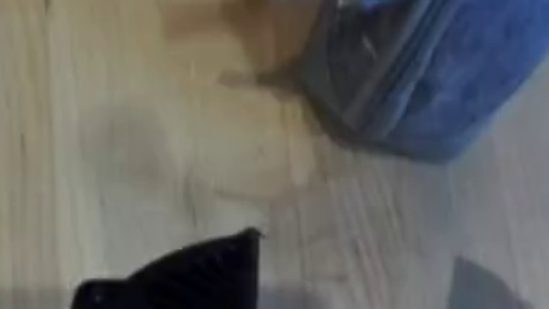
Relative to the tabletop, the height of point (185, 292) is 12.1 centimeters.
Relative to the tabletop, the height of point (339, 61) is 3.3 centimeters.
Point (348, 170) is 0.0 centimeters above the tabletop.
